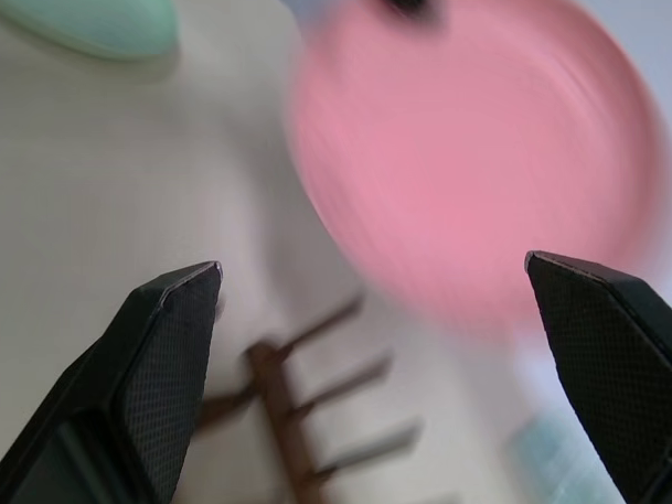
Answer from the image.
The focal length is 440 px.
The depth of point (403, 116) is 24 cm.
Relative to the camera, point (384, 240) is deeper than point (146, 399) by 15 cm.
As for point (626, 446) and point (440, 145), the farther away is point (440, 145).
The distance from the camera to point (638, 454) is 7 cm.
From the lens, point (598, 47) is about 24 cm away.
Measured in 3D, the distance from point (440, 145) to point (626, 446) is 19 cm.
